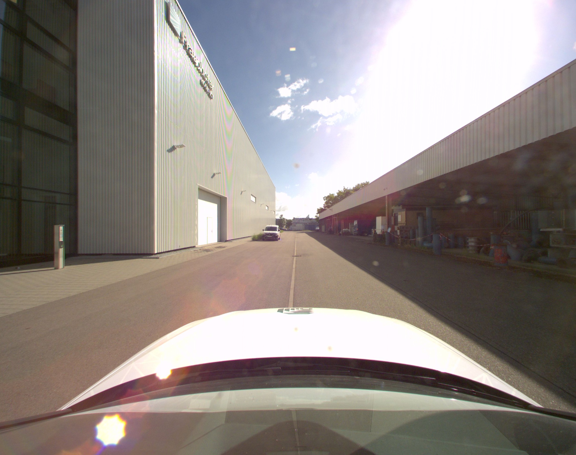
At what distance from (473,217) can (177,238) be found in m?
22.8

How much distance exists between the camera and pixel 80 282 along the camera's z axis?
5.74m

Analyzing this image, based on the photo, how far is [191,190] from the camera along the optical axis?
14.3 m

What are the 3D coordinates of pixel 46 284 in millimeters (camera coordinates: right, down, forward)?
(-6311, 1466, 5540)

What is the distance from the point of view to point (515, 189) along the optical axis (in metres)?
17.4

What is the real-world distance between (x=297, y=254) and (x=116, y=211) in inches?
377

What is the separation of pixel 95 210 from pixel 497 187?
29312mm

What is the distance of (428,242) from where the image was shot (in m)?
12.9

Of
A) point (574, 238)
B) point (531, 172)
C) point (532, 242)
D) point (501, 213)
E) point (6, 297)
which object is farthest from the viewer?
point (501, 213)

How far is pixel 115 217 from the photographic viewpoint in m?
10.6

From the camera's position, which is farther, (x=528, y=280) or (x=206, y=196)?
(x=206, y=196)

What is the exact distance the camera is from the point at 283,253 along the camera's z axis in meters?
13.0

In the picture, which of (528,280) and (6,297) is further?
(528,280)

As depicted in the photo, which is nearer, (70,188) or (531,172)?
(70,188)

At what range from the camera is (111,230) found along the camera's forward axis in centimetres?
1062

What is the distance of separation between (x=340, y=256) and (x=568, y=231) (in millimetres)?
7744

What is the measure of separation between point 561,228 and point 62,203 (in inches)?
809

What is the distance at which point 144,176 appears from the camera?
10547 millimetres

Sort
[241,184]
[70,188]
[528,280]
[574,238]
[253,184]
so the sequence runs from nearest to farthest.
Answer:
[528,280] → [574,238] → [70,188] → [241,184] → [253,184]

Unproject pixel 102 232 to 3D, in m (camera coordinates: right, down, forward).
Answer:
(-9.34, 0.31, 10.63)

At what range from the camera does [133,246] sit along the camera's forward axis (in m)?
10.6

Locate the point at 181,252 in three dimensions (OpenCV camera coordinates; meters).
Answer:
(-6.14, 1.46, 11.97)

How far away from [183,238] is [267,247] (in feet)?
19.7
